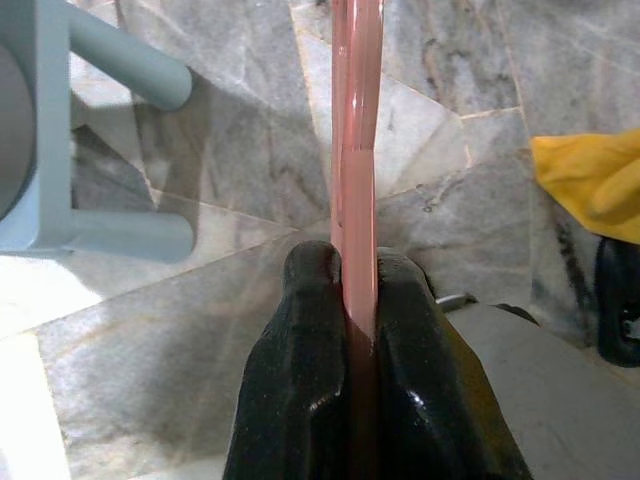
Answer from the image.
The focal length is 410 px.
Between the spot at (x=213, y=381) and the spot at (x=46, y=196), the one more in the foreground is the spot at (x=46, y=196).
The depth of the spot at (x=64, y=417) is 773 millimeters.
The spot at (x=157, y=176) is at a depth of 733 millimeters.
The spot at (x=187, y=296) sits 724 millimeters from the camera.
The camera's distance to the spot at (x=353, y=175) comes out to 75 millimeters.
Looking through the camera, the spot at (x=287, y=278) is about 80 millimeters away.
